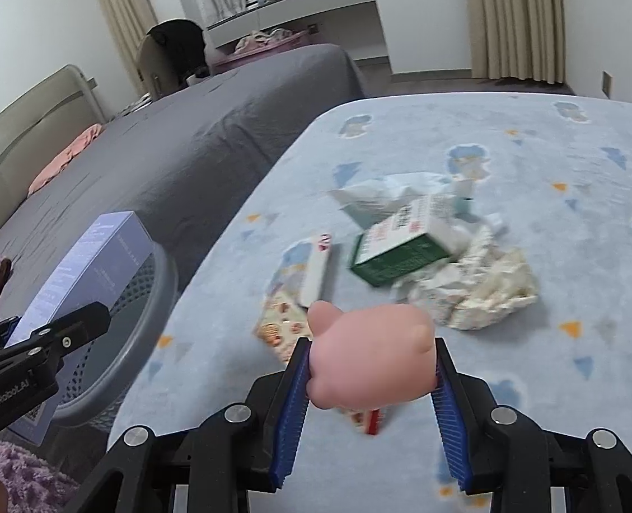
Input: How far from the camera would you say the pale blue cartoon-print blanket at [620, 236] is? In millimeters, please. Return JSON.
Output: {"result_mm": 213}
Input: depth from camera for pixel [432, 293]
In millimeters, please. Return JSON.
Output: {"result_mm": 222}
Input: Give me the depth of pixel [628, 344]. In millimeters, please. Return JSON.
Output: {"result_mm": 155}
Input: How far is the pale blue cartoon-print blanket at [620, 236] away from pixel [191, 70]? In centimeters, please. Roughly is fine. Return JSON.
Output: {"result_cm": 230}
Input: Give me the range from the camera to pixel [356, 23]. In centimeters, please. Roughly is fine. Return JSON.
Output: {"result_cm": 218}
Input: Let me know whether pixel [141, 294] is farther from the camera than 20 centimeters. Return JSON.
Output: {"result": true}
